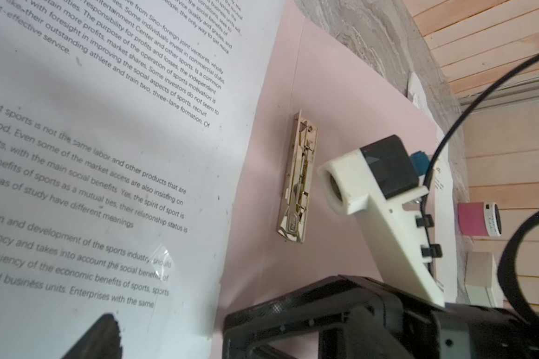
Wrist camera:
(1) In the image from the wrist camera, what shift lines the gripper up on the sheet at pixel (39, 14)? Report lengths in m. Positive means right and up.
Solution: [-0.086, +0.076]
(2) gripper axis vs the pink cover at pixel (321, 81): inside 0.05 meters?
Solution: No.
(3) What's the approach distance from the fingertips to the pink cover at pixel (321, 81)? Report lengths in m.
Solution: 0.242
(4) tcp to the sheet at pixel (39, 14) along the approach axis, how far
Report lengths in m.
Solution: 0.092
